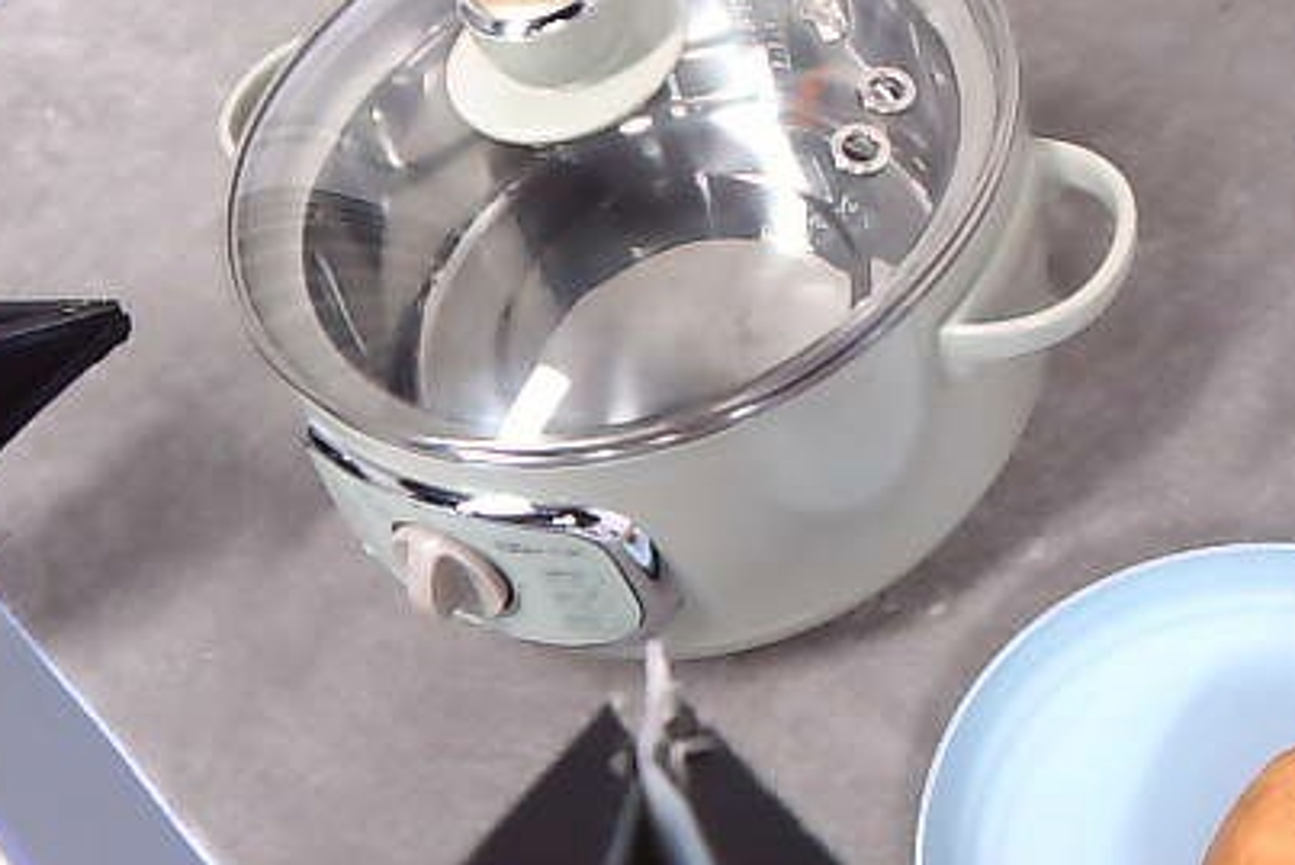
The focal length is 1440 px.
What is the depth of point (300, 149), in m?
0.47
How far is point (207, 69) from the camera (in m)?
0.72
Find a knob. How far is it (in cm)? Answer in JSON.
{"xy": [448, 580], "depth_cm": 40.2}
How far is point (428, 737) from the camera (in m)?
0.48
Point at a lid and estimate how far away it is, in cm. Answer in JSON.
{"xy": [634, 258], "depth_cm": 54.0}
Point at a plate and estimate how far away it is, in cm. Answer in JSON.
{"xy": [1090, 766], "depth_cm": 41.9}
